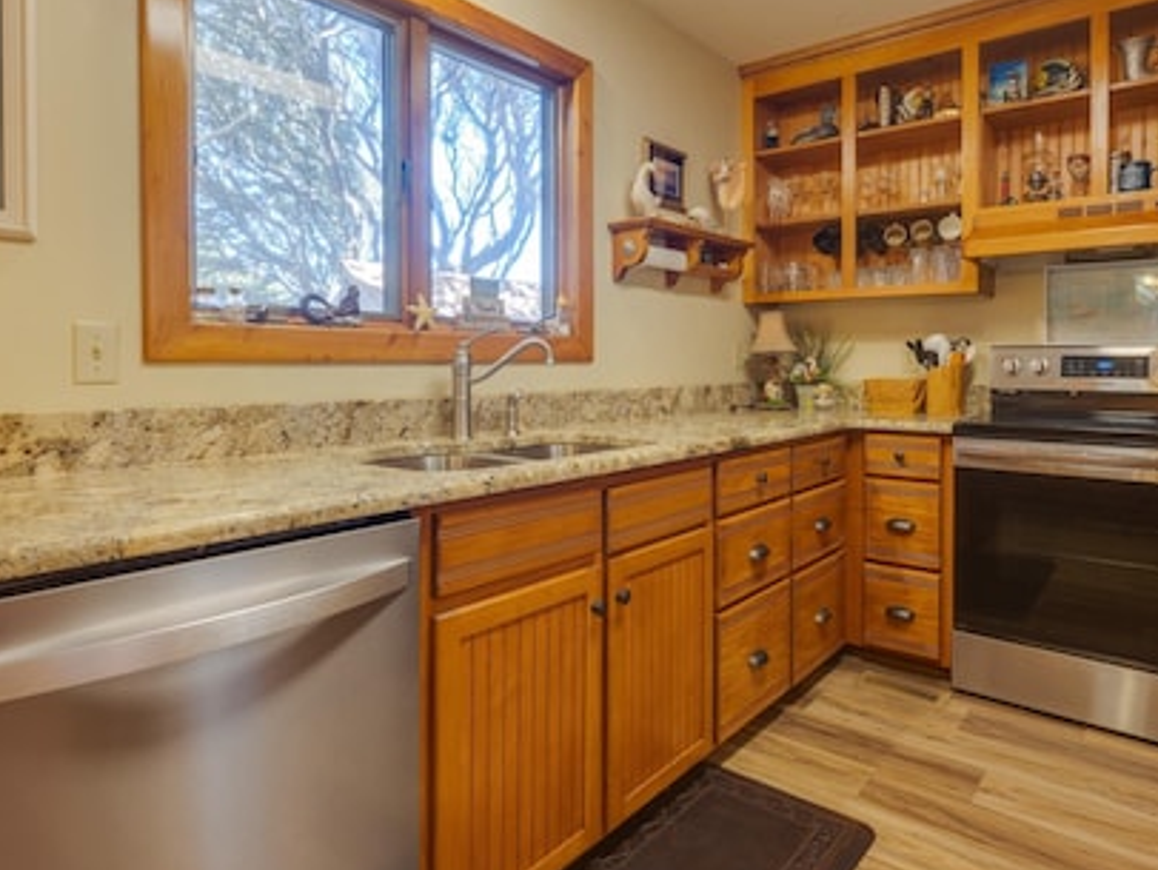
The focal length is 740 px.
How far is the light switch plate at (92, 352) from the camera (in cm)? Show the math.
Edges: (95, 320), (95, 385)
Real size ≈ 11.9 cm
Size in the image = 385 − 320 = 65 px
Distance from the camera = focal length × real size / size in the image = 740 × 11.9 / 65 = 135.5 cm
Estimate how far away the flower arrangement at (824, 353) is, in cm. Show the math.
Edges: (793, 357), (849, 357)
Real size ≈ 25.2 cm
Size in the image = 849 − 793 = 56 px
Distance from the camera = focal length × real size / size in the image = 740 × 25.2 / 56 = 333.0 cm
